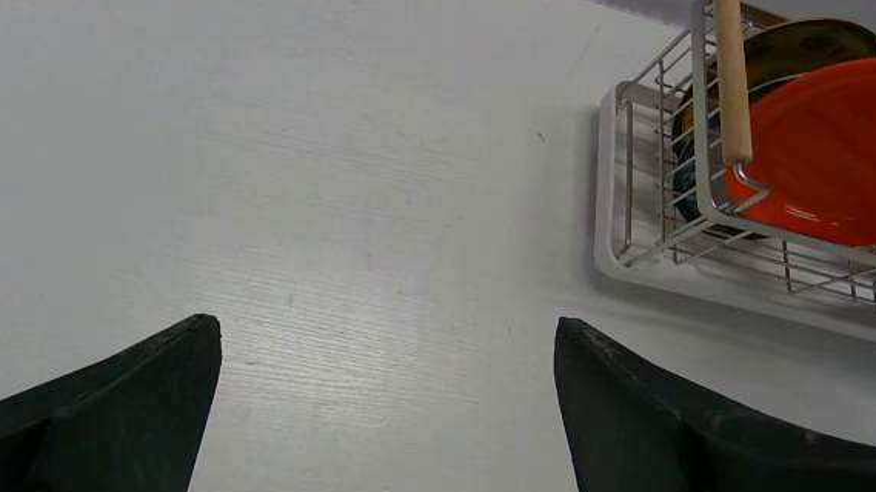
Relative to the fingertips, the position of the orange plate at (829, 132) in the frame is higher.
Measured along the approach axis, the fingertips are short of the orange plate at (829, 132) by 22.2cm.
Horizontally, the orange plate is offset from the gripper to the right.
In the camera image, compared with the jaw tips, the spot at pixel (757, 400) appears lower.
